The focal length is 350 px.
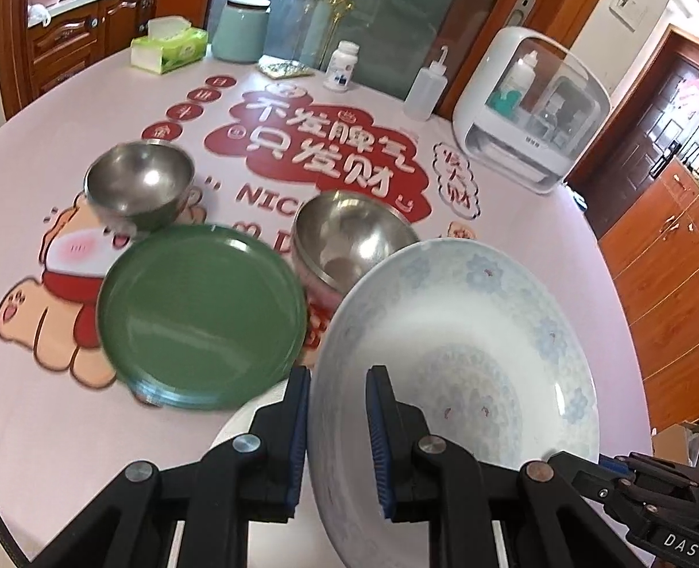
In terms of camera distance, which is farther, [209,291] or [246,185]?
[246,185]

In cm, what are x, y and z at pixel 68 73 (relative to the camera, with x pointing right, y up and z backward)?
(-121.8, 94.0, -96.7)

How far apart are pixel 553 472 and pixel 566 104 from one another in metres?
0.724

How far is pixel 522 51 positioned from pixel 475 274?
0.582m

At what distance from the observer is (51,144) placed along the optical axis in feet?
1.069

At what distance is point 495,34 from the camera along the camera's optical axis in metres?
0.568

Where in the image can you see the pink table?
(19, 416)

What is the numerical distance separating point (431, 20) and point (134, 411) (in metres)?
0.844

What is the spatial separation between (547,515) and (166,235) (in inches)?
12.94

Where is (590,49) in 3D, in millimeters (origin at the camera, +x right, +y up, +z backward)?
(1932, 1849, -1822)

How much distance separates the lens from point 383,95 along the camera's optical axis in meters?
0.699

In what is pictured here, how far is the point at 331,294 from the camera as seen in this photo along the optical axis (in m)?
0.273

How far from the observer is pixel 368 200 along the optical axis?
33.5 centimetres

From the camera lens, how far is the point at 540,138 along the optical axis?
56.9 cm

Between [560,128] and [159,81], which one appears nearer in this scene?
[159,81]

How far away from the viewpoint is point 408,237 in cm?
32.9

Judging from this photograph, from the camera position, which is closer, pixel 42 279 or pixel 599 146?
pixel 42 279

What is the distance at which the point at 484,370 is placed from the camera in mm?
163
